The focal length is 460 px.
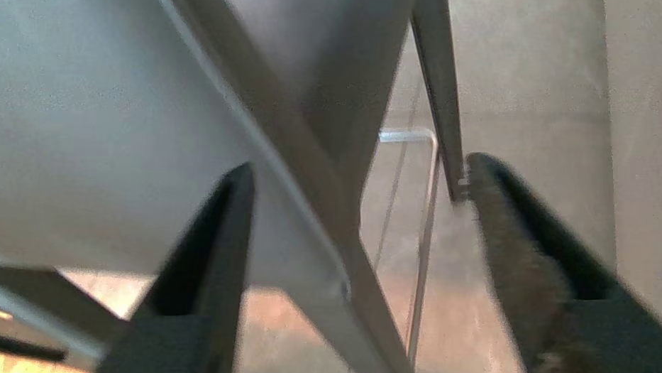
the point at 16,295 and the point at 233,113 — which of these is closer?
the point at 233,113

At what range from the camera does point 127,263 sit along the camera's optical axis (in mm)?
251

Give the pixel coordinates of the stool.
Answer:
(47,71)

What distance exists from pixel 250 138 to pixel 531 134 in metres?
0.824

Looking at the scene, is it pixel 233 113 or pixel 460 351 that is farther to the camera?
pixel 460 351

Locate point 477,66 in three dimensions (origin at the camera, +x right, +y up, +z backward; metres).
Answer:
(0.321, 0.264, -1.007)

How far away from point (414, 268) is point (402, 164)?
8.90 inches

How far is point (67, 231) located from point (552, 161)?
0.793 m

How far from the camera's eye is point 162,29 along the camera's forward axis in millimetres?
116

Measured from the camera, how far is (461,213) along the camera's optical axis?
0.806 meters

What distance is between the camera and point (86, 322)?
0.473 meters

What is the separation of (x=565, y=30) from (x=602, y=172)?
15.30 inches

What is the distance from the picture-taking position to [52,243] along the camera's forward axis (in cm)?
24.7

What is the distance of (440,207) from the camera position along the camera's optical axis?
823 millimetres

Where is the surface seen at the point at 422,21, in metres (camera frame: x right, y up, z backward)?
(0.104, 0.187, -0.520)

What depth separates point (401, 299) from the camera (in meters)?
0.743

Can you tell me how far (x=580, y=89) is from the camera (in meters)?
0.890

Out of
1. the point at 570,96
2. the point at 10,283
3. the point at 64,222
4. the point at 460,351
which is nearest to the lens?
the point at 64,222
